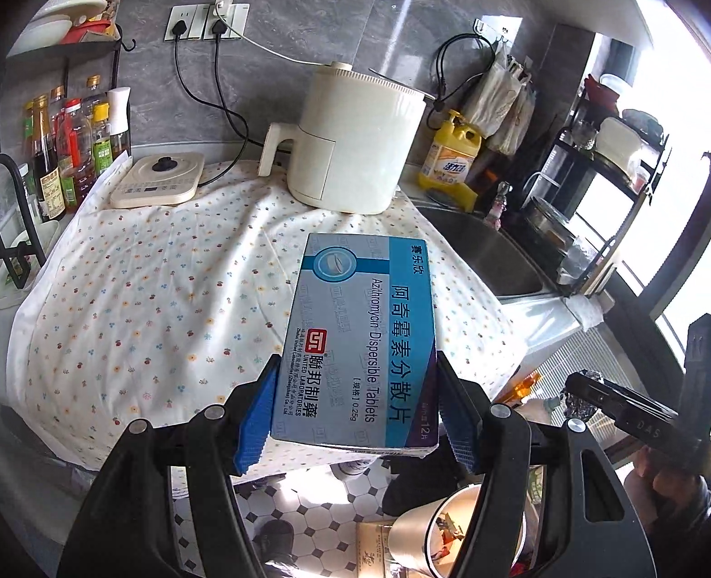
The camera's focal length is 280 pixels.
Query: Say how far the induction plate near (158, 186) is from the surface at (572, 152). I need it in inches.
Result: around 38.2 inches
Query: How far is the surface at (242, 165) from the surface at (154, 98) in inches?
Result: around 11.4 inches
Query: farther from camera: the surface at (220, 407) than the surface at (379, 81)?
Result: no
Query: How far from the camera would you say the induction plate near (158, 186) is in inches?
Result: around 15.2 inches
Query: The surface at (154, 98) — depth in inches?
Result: around 15.2 inches
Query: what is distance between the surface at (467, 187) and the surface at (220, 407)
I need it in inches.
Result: around 32.3 inches
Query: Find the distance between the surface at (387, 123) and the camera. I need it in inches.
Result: around 15.5 inches
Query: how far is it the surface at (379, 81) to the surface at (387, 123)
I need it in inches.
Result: around 2.9 inches
